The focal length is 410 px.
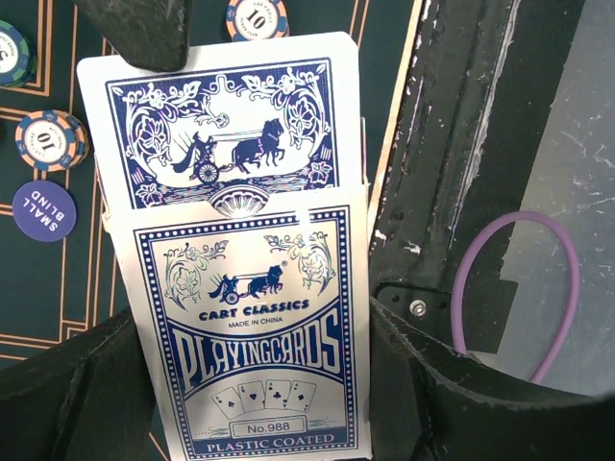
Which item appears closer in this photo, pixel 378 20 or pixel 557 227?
pixel 378 20

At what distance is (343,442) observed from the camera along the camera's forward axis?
12.9 centimetres

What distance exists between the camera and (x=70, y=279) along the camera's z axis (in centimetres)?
31.6

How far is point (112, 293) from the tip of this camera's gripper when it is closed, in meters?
0.225

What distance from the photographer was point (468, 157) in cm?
32.4

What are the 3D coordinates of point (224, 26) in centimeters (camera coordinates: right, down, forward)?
(-5.8, -14.2, 28.5)

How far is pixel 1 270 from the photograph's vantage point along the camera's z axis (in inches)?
12.13

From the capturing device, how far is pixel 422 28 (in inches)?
11.84

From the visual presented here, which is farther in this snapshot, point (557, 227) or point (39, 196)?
point (557, 227)

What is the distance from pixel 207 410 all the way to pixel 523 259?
310 mm

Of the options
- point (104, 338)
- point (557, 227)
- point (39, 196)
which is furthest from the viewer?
point (557, 227)

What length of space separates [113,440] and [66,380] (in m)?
0.026

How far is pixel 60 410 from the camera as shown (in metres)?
0.067

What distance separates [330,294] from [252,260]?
0.90 inches

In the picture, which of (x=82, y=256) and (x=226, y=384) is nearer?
(x=226, y=384)

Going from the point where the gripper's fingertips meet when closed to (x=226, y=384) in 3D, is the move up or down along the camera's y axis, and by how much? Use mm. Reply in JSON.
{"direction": "down", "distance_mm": 18}

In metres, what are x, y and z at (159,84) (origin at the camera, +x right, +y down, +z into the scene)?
(-0.033, -0.033, 0.091)

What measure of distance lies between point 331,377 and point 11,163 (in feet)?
0.980

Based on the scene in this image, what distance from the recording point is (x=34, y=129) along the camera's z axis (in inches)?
10.49

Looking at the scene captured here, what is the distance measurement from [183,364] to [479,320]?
305 millimetres

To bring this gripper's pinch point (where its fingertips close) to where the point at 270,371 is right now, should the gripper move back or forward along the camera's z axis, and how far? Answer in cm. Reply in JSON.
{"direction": "back", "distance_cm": 3.2}

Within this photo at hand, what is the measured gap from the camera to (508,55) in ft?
1.014

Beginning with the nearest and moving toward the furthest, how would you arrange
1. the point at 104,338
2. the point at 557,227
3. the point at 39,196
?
the point at 104,338
the point at 39,196
the point at 557,227

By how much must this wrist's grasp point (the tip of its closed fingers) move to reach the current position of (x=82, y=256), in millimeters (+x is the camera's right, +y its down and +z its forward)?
(-160, -5, 165)

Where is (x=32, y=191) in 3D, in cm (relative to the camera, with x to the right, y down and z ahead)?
(-20.5, -2.9, 29.3)

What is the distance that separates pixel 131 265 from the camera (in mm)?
102

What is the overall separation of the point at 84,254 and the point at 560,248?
1.259ft
